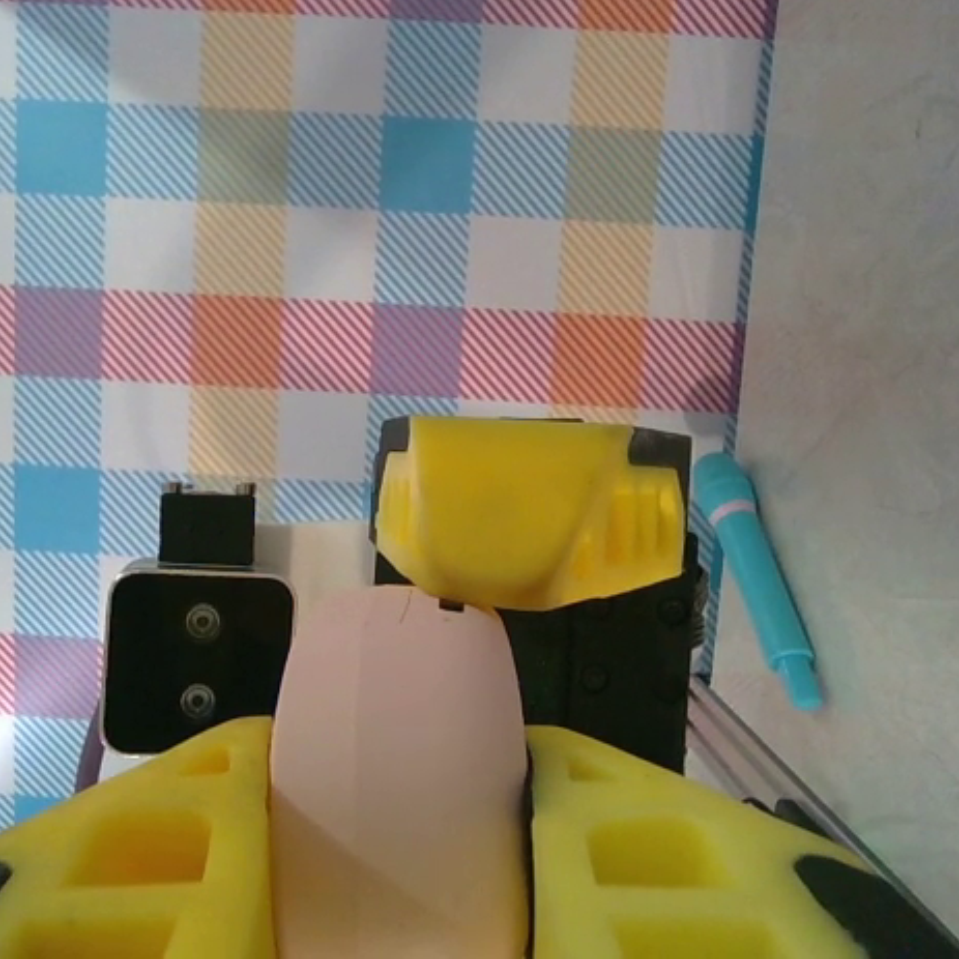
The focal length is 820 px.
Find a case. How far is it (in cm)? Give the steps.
Position in the image: (400, 775)
Opposite edges: (270, 774), (524, 771)
Span in pixels = sqrt((524 - 270)^2 + (774 - 771)^2) = 254 px
Physical span ≈ 2.4 cm
Distance from the camera = focal length * physical span / span in pixels = 820 * 2.4 / 254 = 7.7 cm
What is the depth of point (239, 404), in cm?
79.5
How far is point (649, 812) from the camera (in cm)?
6.9
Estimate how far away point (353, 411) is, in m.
0.794
